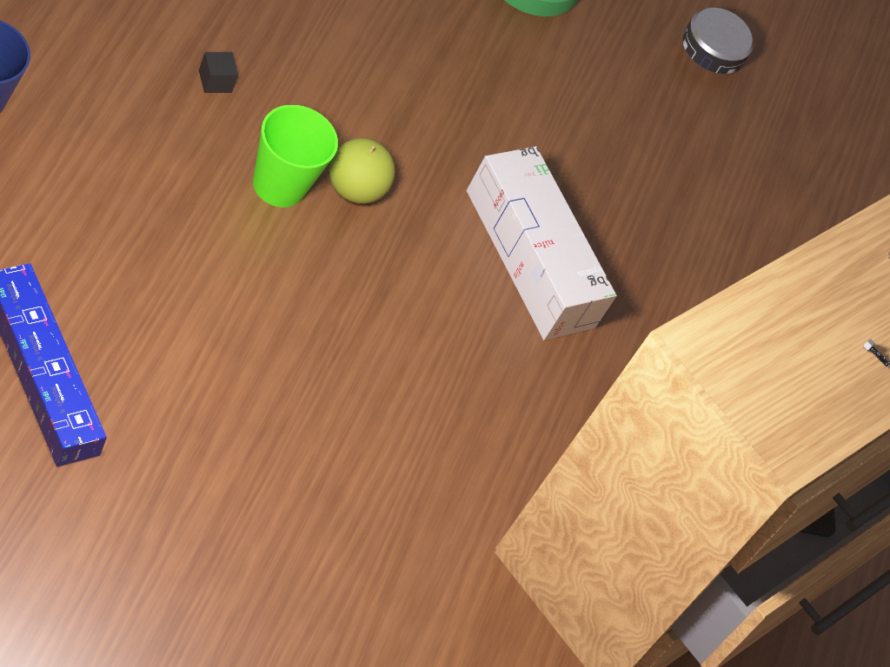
Give me the direct distance from the cube at pixel column 218, row 72 to the can at pixel column 718, row 40. Use a full sentence.
From the cube at pixel column 218, row 72 to the can at pixel column 718, row 40 it is 0.65 m.
Need depth of the box at pixel column 541, row 242 from the camera. Use a full sentence.
From where the picture was taken, the box at pixel column 541, row 242 is about 2.39 m away.
How far off is the cube at pixel column 218, row 72 from whoever took this picture? Use a full sentence.
From the look of it, the cube at pixel column 218, row 72 is 2.43 m from the camera.
How far does the camera sit from the can at pixel column 718, row 40? Use a full sentence.
The can at pixel column 718, row 40 has a depth from the camera of 2.70 m.
Guess how far the cup at pixel column 292, row 154 is from the lens. Use a full sentence.
Looking through the camera, the cup at pixel column 292, row 154 is about 2.41 m away.
depth of pixel column 696, row 24
Use a full sentence.
In this image, the depth of pixel column 696, row 24 is roughly 2.71 m.
